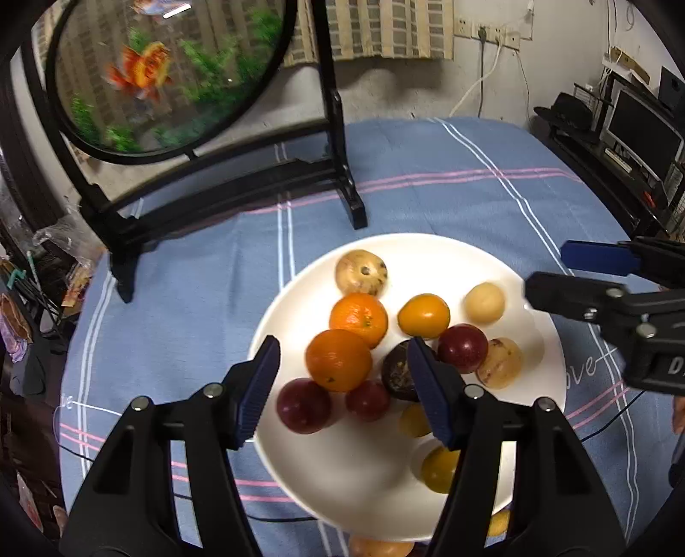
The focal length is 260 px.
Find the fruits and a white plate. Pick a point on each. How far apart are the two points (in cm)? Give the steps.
Fruits: at (360, 319), depth ≈ 18.3 cm
White plate: at (428, 253), depth ≈ 23.7 cm
Difference across the image ≈ 8.5 cm
Depth difference = 23.7 − 18.3 = 5.4 cm
Straight-line distance = √(difference across the image² + depth difference²) = √(8.5² + 5.4²) = 10.1 cm
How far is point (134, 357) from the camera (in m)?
0.22
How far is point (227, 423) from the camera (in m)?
0.06
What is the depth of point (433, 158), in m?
0.35
